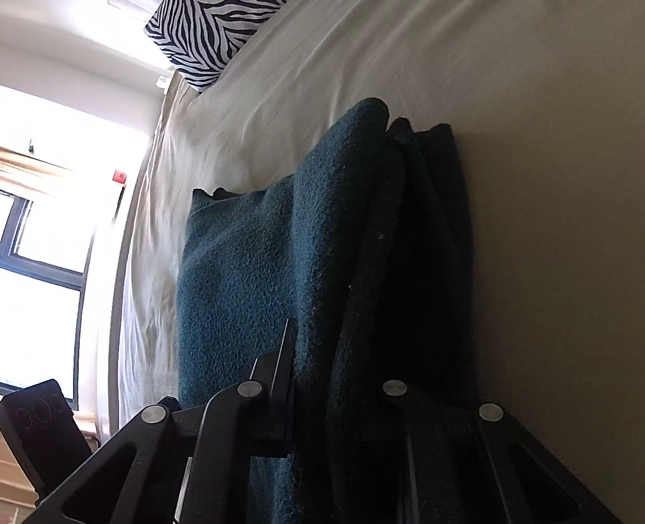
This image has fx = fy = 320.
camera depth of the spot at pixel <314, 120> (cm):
28.1
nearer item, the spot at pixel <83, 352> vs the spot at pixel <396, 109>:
spot at pixel <396, 109>
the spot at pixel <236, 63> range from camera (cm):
58.6
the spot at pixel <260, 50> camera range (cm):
48.3
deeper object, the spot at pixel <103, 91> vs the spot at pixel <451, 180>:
spot at pixel <103, 91>
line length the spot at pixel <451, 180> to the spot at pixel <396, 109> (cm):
9.0
